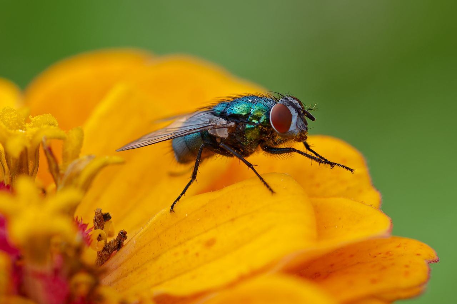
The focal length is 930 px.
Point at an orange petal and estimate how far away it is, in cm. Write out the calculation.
Location: (215, 239)
Endpoints: (102, 279), (310, 204)
Apparent size = √((310 - 102)² + (279 - 204)²) = 221 px
Real size ≈ 1.0 cm
Distance from the camera = focal length · real size / apparent size = 930 · 1.0 / 221 = 4.2 cm
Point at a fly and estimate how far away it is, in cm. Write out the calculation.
Location: (237, 132)
Endpoints: (119, 149), (314, 119)
Apparent size = √((314 - 119)² + (149 - 119)²) = 197 px
Real size ≈ 1.1 cm
Distance from the camera = focal length · real size / apparent size = 930 · 1.1 / 197 = 5.2 cm
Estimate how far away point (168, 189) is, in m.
0.053
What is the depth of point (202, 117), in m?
0.052
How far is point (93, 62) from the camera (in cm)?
6.1
